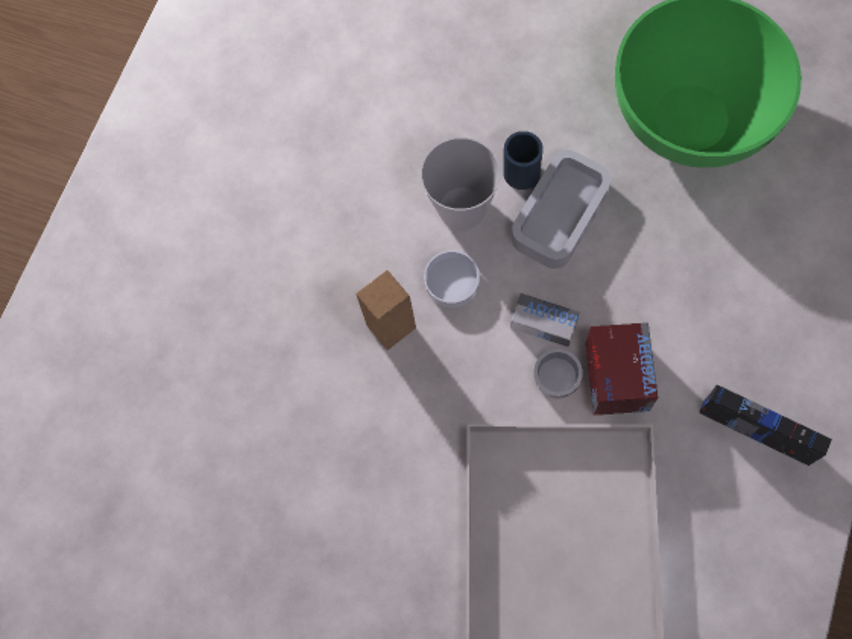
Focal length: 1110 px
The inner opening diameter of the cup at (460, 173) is 0.073 meters.
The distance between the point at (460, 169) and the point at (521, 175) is 0.061 meters.
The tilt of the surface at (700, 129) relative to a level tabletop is 0 degrees.
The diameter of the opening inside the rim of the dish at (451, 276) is 0.051 meters.
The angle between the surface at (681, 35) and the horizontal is 62 degrees.
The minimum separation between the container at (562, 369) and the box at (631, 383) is 0.008 meters.
